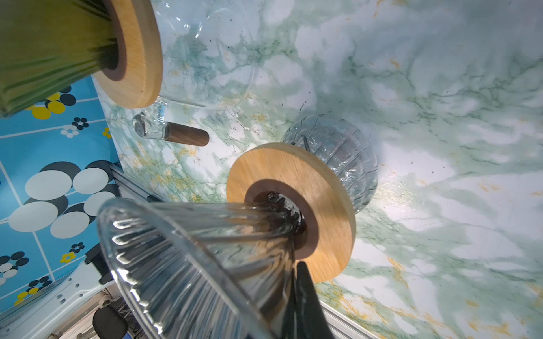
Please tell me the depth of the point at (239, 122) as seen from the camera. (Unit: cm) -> Somewhere near 26.3 centimeters.
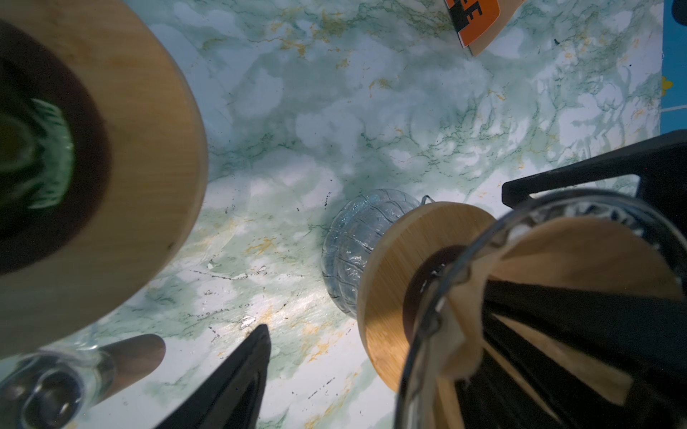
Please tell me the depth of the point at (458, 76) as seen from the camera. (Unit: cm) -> Somewhere near 24.4 centimeters.
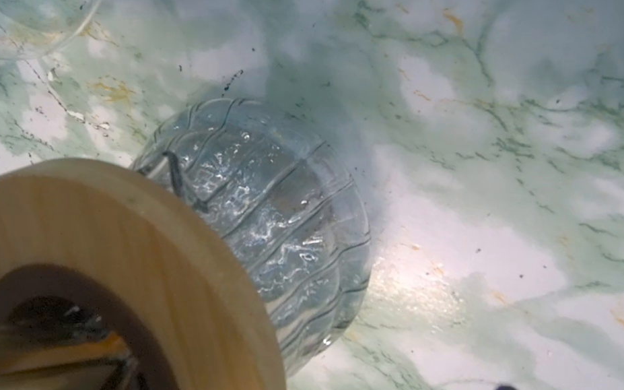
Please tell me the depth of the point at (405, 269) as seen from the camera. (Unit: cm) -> Somewhere near 19.5 centimeters.
